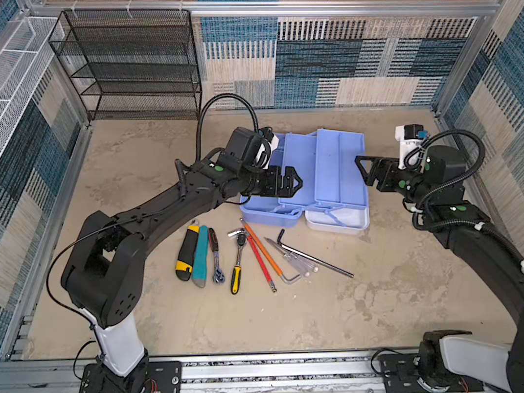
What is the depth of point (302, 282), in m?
0.881
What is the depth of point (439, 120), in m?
1.260
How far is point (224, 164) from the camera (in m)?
0.703
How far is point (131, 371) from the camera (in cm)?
63.5
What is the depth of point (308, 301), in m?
0.860
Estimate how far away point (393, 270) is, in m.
0.895
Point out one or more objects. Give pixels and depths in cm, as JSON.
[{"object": "black wire shelf rack", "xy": [125, 63], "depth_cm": 112.4}]
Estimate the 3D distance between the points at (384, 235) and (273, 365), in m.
0.413
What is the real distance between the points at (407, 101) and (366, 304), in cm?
71.7
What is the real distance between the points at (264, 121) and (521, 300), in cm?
85.3
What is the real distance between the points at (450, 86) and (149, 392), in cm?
117.7
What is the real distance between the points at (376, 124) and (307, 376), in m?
0.757
